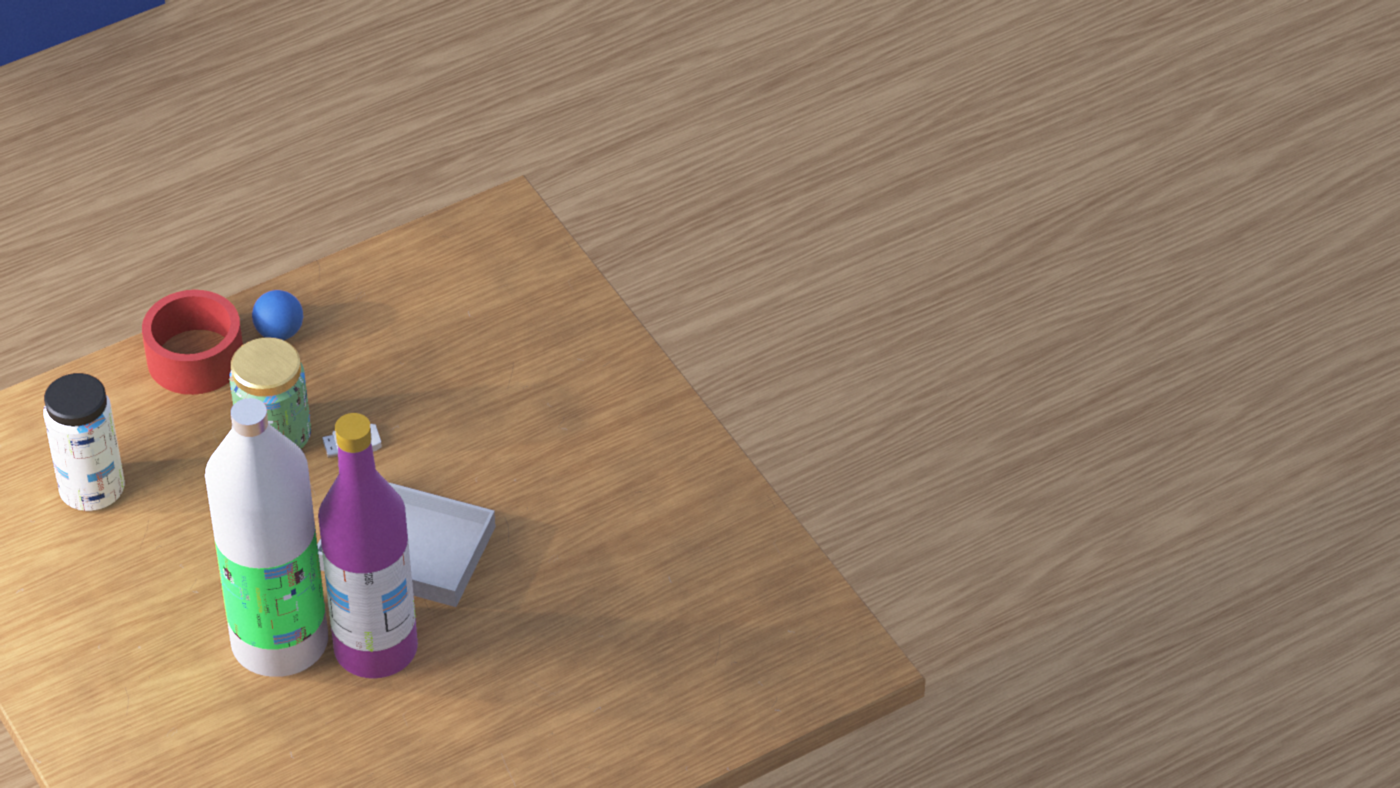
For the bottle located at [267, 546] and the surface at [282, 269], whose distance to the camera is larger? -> The surface at [282, 269] is the more distant one.
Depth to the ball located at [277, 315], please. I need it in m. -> Around 3.55 m.
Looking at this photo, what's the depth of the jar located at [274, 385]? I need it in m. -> Somewhere near 3.41 m.
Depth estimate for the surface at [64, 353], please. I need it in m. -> That's 4.54 m.
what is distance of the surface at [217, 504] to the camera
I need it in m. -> About 3.16 m.
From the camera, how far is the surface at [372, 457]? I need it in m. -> Roughly 3.14 m from the viewpoint.
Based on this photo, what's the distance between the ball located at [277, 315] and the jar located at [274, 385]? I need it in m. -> approx 0.16 m
